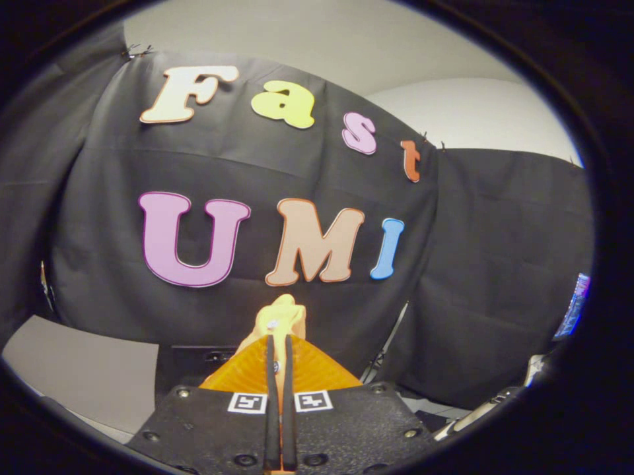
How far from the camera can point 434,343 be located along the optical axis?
906 mm

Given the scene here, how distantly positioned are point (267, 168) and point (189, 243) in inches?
12.51

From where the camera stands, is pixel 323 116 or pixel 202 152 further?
pixel 323 116

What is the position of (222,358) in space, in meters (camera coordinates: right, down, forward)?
(-0.198, 0.307, 0.371)

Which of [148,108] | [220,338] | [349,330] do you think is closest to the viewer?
[148,108]

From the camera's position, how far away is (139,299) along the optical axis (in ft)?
1.46

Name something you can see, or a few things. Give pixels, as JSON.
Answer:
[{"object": "grey panel", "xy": [80, 369]}]

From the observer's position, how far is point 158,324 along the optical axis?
0.47 meters

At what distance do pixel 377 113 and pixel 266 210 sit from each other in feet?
2.31

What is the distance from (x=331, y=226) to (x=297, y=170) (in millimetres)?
225

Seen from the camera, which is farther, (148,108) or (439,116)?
(439,116)

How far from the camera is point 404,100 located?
136.5 centimetres

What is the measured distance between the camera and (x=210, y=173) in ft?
1.63

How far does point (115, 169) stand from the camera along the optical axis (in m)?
0.37

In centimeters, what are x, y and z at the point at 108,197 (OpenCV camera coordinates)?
(-55.2, -13.7, 37.1)

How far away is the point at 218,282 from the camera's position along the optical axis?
555 millimetres

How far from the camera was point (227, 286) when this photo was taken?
570 millimetres

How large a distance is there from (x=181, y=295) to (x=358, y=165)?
749mm
